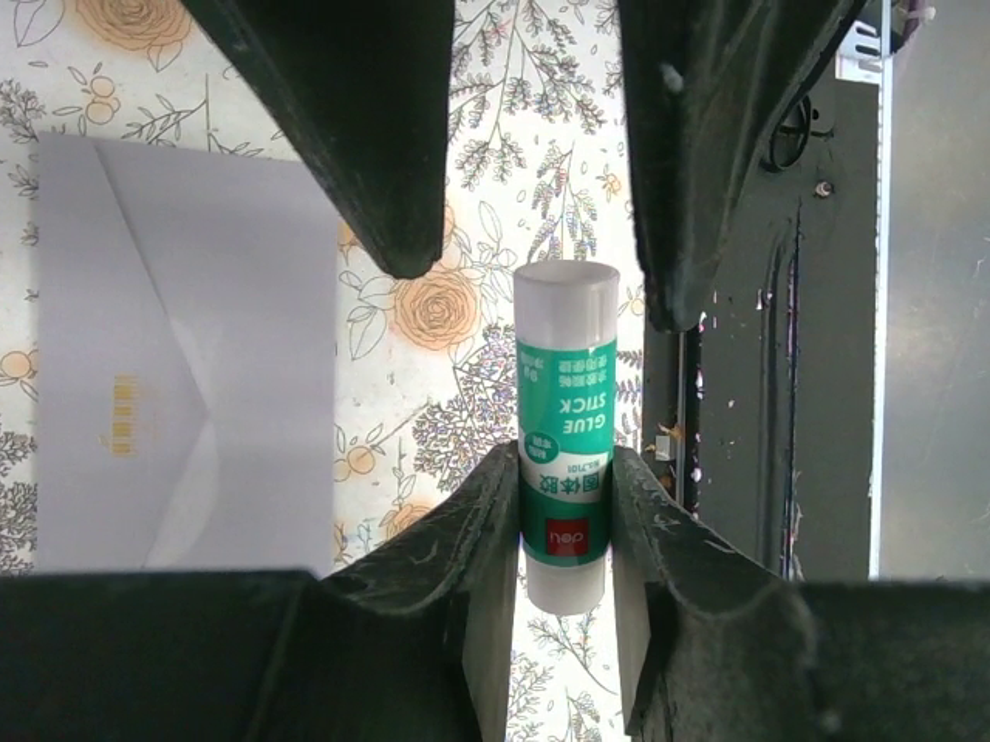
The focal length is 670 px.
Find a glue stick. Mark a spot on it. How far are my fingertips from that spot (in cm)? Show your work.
Where the fingertips would meet: pixel (565, 462), depth ≈ 14.9 cm
Glue stick: pixel (565, 289), depth ≈ 11.6 cm
Forward = object depth − fingertip depth = 11.6 − 14.9 = -3.3 cm
Right of the fingertips ≈ 0.0 cm
Down from the fingertips ≈ -3.4 cm
Straight-line distance = √(forward² + right² + down²) = √((-3.3)² + 0.0² + (-3.4)²) = 4.7 cm
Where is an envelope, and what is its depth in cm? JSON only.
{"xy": [187, 235], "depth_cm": 27.5}
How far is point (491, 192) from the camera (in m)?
0.320
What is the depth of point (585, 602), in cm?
14.2
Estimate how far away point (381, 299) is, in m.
0.303
